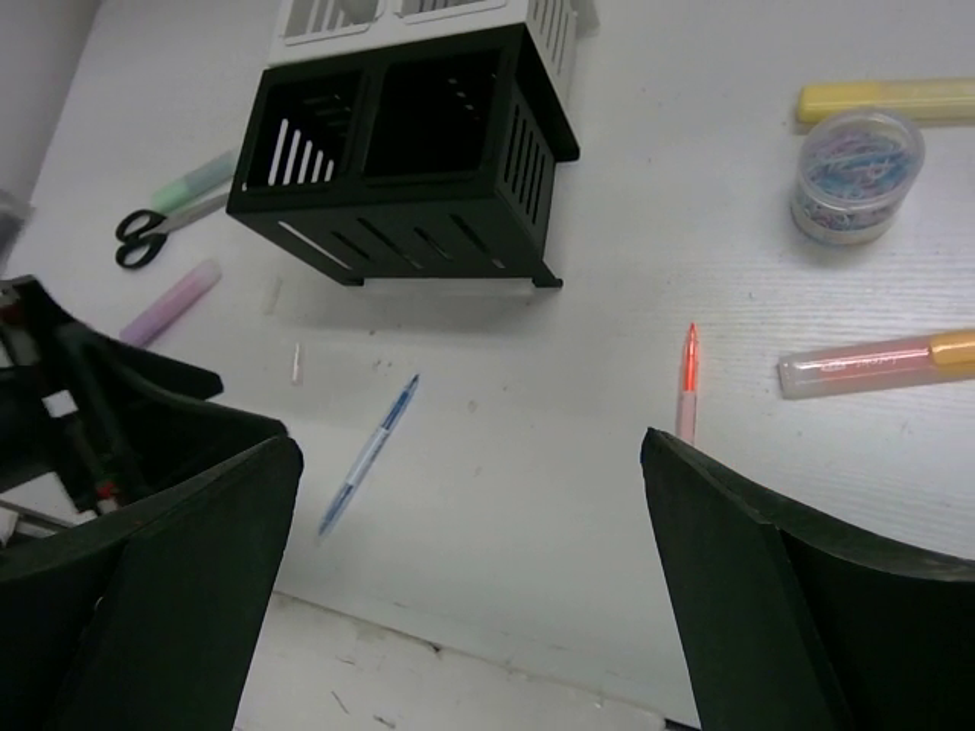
Side to side, the width of the black slotted bin is about 5.9 inches.
The straight-line distance between the blue-tipped grey pen at pixel column 377, row 440 and the orange pen at pixel column 689, row 373 is 8.9 inches.
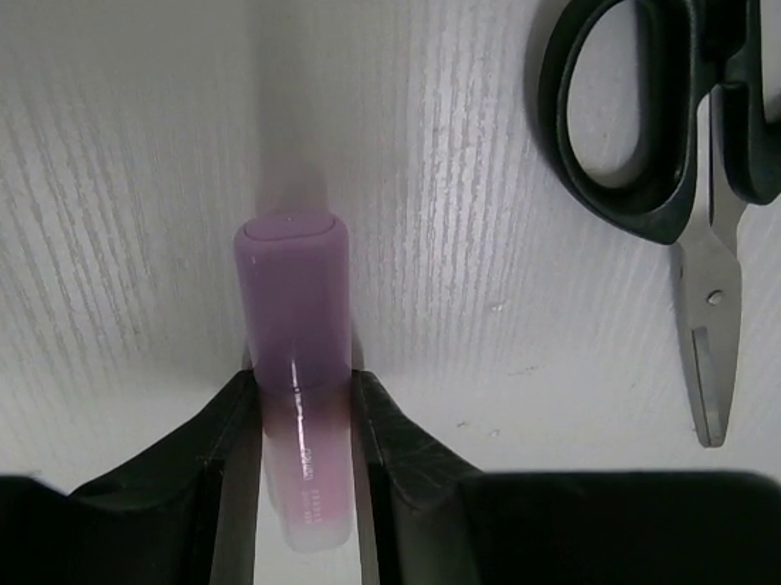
Side to side, the width of the pink marker is about 0.8 inches.
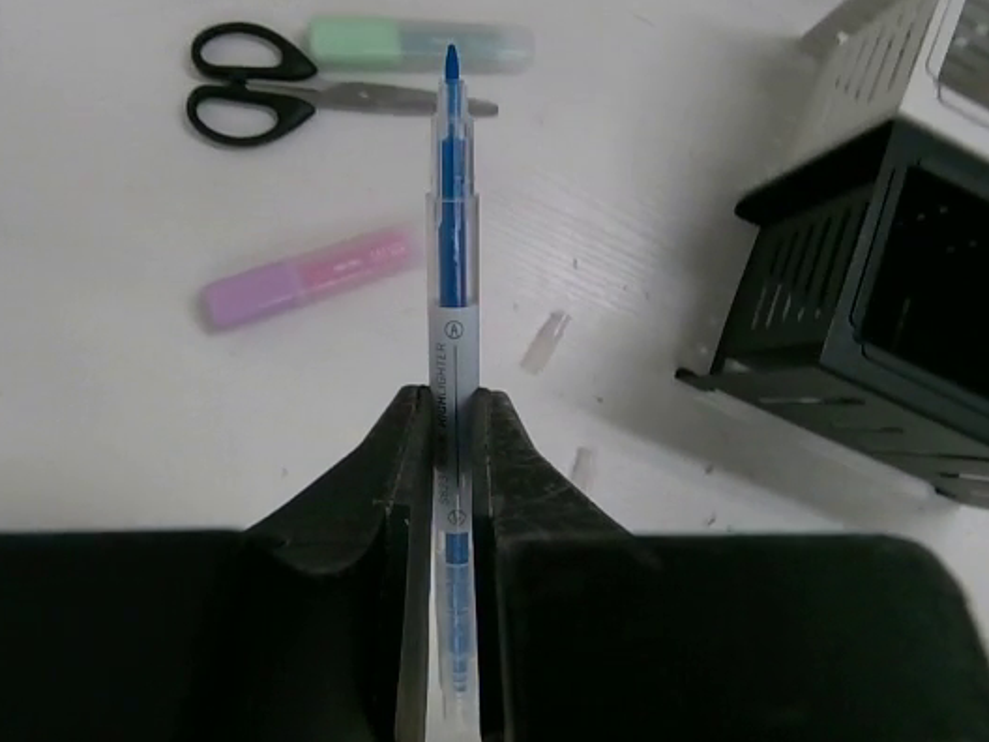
Side to side, the width of the green highlighter is about 1.0 inches.
